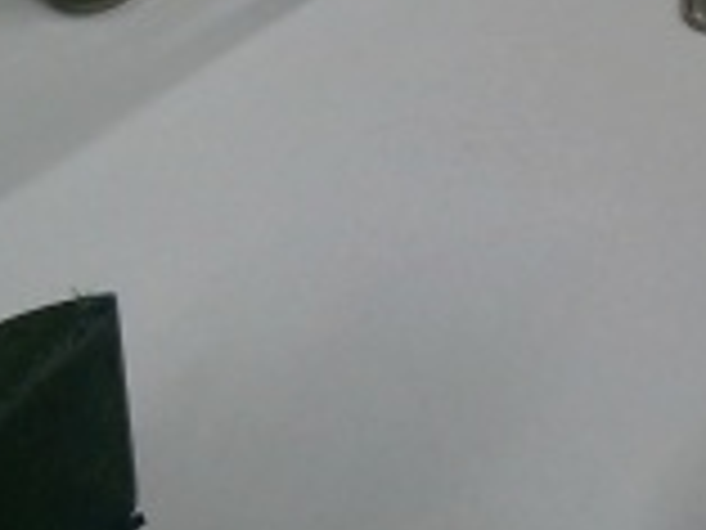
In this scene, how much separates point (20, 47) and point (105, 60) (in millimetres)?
19

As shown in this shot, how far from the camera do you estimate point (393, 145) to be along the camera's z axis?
200 mm

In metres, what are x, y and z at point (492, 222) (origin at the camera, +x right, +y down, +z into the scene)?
(0.027, -0.008, 0.186)

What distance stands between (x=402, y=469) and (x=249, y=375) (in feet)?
0.10

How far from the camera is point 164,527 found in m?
0.14

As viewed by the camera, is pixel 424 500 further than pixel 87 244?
No

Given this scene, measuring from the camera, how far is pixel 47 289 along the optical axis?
0.574 ft

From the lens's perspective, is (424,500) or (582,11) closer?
(424,500)

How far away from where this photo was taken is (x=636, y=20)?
23.2 cm

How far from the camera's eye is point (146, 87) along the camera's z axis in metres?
0.21

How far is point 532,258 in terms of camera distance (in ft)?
0.59

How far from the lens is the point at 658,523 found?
0.14 meters

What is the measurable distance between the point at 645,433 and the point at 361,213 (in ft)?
0.22

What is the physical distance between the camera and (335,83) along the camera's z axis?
8.44 inches

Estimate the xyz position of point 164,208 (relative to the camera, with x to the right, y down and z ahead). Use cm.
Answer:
(-3.5, -1.0, 18.8)

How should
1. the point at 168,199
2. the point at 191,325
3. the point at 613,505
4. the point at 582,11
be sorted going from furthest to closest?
the point at 582,11 > the point at 168,199 > the point at 191,325 > the point at 613,505

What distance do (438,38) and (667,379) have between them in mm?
103

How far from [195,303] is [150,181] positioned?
0.03 m

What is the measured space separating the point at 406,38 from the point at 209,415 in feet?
0.35

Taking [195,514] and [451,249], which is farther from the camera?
[451,249]

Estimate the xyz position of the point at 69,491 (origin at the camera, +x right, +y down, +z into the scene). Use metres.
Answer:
(-0.023, 0.019, 0.084)

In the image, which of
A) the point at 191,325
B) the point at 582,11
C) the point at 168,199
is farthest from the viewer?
the point at 582,11

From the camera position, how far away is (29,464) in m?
0.08
